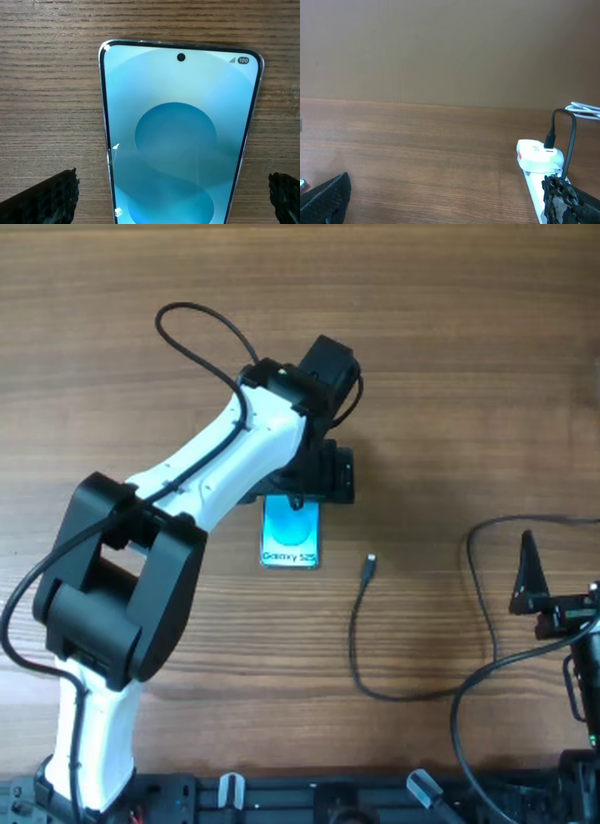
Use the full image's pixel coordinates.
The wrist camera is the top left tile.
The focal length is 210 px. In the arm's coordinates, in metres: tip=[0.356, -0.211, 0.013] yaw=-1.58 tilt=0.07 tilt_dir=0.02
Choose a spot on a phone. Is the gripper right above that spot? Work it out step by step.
Phone: at (178, 134)
Where the gripper would land: (177, 160)
Gap right in the picture ≈ 0.001 m
Gap up in the picture ≈ 0.016 m
Picture right, in the arm's axes = (cos(yaw), sin(yaw)) = (cos(-1.58), sin(-1.58)) = (-0.009, -1.000)
Picture up, in the arm's axes = (-sin(yaw), cos(yaw)) = (1.000, -0.009)
Move = gap right × picture right + gap up × picture up = 0.001 × (-0.009, -1.000) + 0.016 × (1.000, -0.009) = (0.016, -0.001) m
Target = tip + move = (0.356, -0.211) + (0.016, -0.001) = (0.372, -0.212) m
Length of the move = √(0.016² + (-0.001)²) = 0.016 m
Lined up (within 0.02 m)? 0.016 < 0.02, so yes
